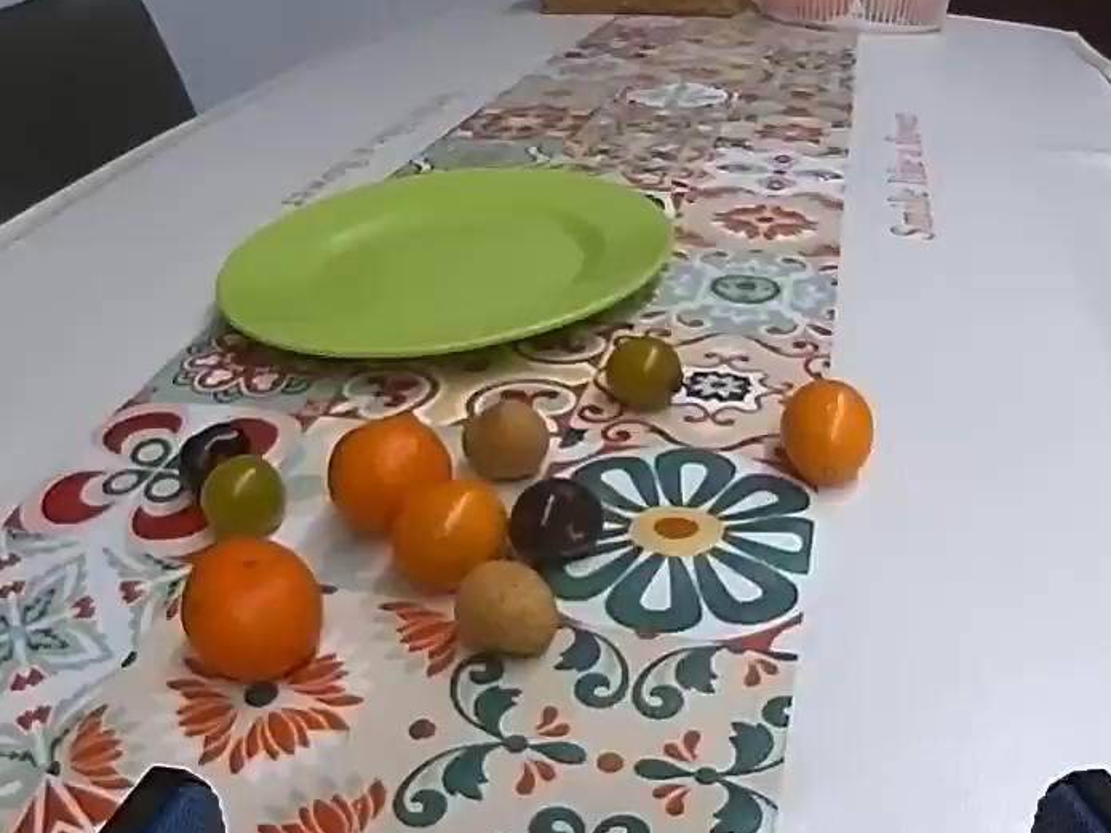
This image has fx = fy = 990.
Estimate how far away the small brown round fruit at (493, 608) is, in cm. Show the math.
True size ≈ 2.7 cm
Edges: (456, 608), (555, 608)
Size in pixels = 555 - 456 = 99 px
Distance from the camera = focal length × true size / size in pixels = 990 × 2.7 / 99 = 27.0 cm
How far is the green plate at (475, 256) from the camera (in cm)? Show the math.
True size ≈ 21.7 cm
Edges: (218, 292), (669, 232)
Size in pixels = √((669 - 218)² + (292 - 232)²) = 455 px
Distance from the camera = focal length × true size / size in pixels = 990 × 21.7 / 455 = 47.2 cm
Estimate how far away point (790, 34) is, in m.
1.00
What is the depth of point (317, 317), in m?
0.43
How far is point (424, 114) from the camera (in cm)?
75.2
